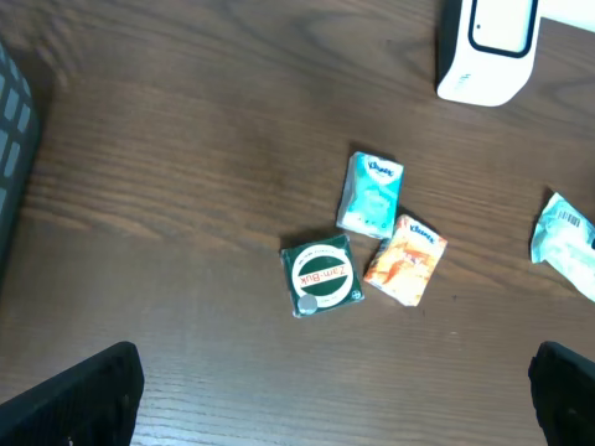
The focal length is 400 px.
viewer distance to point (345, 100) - 425 mm
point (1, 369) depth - 339 mm
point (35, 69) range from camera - 388 mm
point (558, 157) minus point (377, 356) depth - 72 mm
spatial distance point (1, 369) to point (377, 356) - 313 mm
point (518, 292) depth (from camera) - 410 mm
